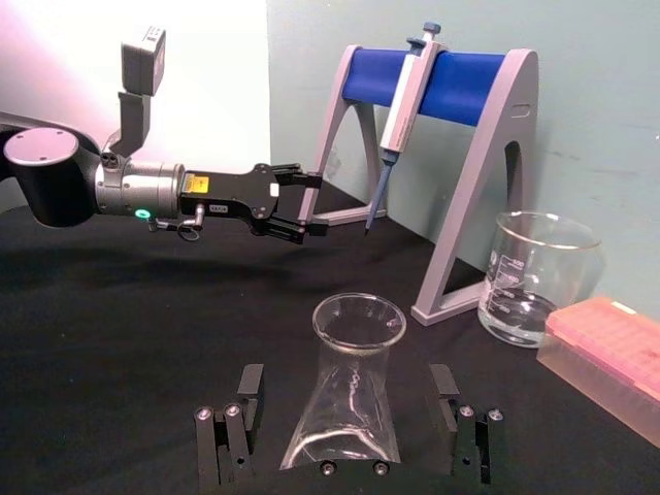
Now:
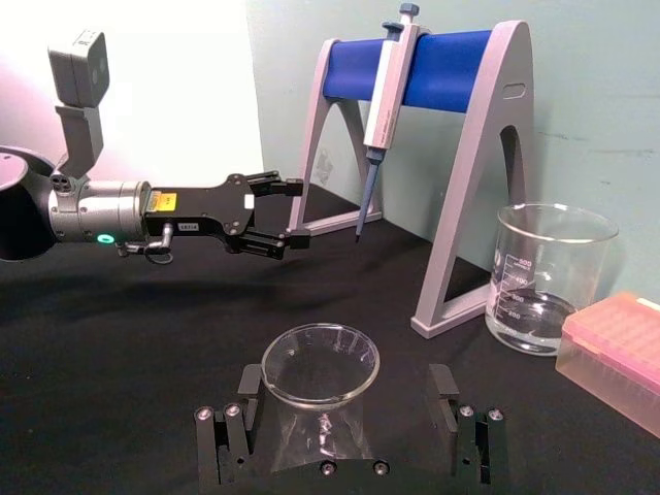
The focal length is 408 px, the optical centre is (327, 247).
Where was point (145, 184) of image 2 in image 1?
[181, 166]
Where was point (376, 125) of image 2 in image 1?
[394, 129]
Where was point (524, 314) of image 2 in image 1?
[513, 309]
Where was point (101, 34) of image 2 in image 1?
[164, 31]
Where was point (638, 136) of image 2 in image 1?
[625, 160]
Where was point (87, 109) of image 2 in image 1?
[145, 97]
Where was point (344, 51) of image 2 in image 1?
[365, 57]
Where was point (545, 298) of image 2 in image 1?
[532, 297]
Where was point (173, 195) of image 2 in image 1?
[206, 179]
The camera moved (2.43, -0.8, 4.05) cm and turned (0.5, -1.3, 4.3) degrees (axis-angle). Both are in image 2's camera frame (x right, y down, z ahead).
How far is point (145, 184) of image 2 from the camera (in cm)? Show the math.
Same point in image 1: (181, 166)
Lens distortion: small
With the camera's turn undone = (181, 166) rotated by (-0.5, 1.3, -4.3) degrees = (186, 181)
Parallax in x = 186 - 145 = 41 px
Pixels from centre = 186 - 327 = -141 px
Depth = (focal length · move right - pixels from centre · move ahead) / parallax = (408 · 2.43 - (-141) · 4.05) / 41 = (991.44 - (-571.05)) / 41 = 1562.49 / 41 = 38.1 cm
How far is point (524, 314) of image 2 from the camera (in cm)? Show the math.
Same point in image 1: (513, 309)
Lens distortion: small
With the camera's turn undone = (513, 309) rotated by (-0.5, 1.3, -4.3) degrees = (529, 299)
Parallax in y = 299 - 314 = -15 px
Pixels from centre = 299 - 247 = 52 px
Depth = (focal length · move down - pixels from centre · move ahead) / parallax = (408 · (-0.8) - 52 · 4.05) / (-15) = (-326.4 - 210.6) / (-15) = -537 / (-15) = 35.8 cm
